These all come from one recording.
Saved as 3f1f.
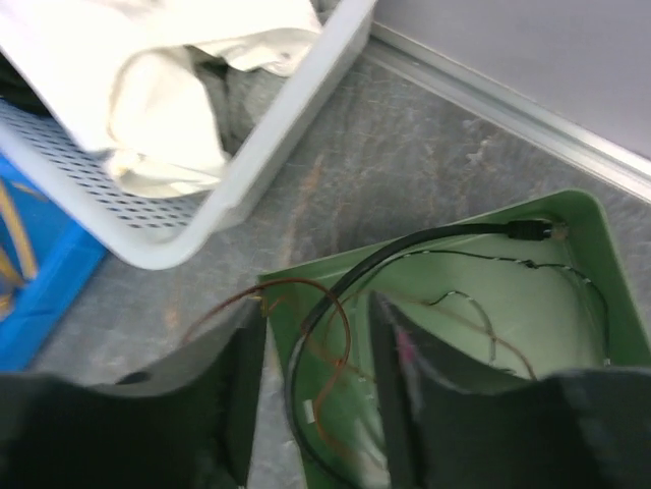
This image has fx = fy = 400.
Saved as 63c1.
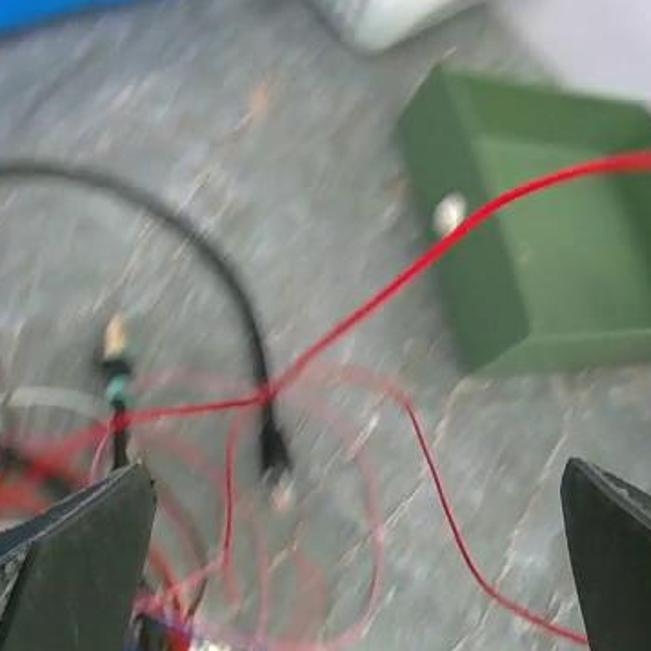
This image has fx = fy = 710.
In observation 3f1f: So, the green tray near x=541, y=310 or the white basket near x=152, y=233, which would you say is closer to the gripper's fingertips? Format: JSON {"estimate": "white basket"}
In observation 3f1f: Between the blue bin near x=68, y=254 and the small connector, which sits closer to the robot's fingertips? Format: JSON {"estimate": "small connector"}
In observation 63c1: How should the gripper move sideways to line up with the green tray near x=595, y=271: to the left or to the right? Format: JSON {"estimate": "right"}
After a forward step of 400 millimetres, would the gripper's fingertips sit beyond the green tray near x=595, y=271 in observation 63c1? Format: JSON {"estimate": true}
